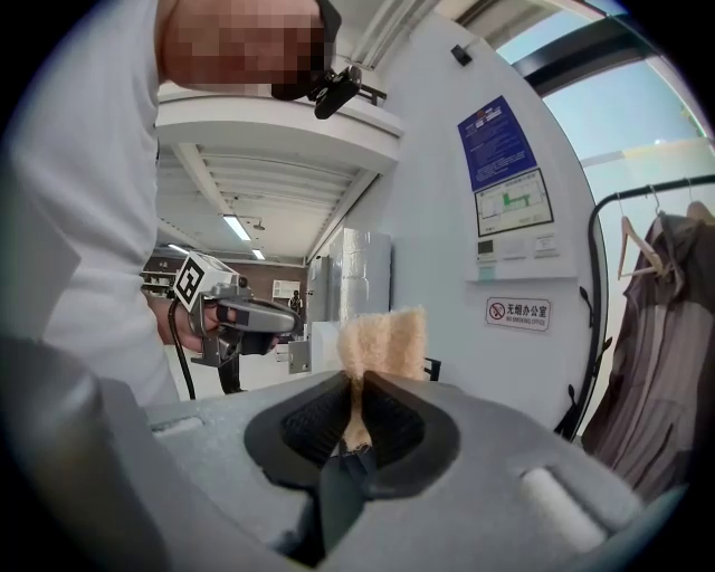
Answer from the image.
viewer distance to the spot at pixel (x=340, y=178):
6.3 ft
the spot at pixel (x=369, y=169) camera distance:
4.5 ft
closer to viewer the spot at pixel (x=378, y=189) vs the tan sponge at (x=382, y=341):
The tan sponge at (x=382, y=341)
